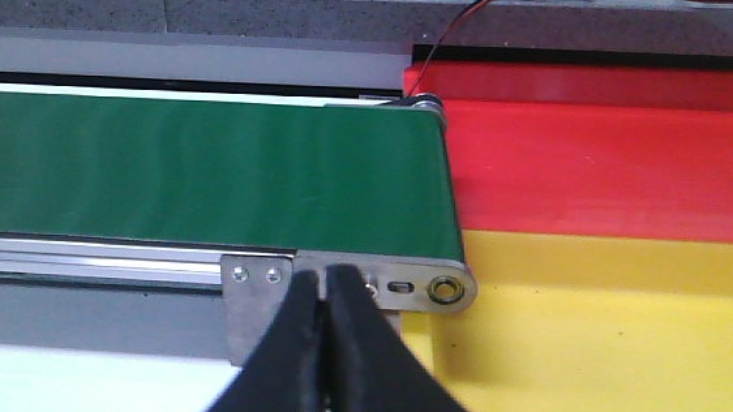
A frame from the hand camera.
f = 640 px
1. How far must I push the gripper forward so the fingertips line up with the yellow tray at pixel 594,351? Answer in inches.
6.7
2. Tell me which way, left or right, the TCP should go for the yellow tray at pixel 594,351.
right
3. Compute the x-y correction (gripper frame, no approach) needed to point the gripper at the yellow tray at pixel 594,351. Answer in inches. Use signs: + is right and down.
(5.3, 5.5)
